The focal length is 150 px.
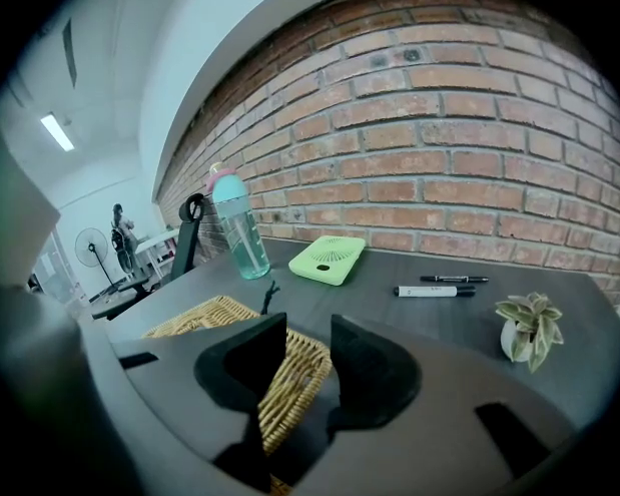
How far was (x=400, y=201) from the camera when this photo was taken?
29.9cm

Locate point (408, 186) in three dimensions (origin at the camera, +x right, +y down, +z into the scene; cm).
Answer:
(21.1, -13.0, 27.6)

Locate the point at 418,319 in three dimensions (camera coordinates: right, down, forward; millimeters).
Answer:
(160, 107, 185)

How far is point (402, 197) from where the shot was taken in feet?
0.96

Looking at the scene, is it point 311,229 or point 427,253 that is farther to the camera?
point 311,229

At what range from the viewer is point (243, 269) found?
359 millimetres

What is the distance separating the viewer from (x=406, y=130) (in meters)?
0.22

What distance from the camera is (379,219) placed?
0.34 meters

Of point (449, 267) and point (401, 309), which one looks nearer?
point (401, 309)

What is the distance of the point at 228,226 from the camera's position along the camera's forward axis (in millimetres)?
311

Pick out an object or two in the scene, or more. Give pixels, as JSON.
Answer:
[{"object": "strip light", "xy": [57, 132]}]

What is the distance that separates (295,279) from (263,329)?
0.26 m

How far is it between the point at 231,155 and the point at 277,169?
0.28 meters

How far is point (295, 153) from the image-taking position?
382 millimetres

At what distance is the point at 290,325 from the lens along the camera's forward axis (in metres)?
0.23

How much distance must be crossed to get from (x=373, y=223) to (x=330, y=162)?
7.41 inches

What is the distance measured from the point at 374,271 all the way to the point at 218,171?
0.39 meters

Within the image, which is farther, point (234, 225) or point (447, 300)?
point (234, 225)
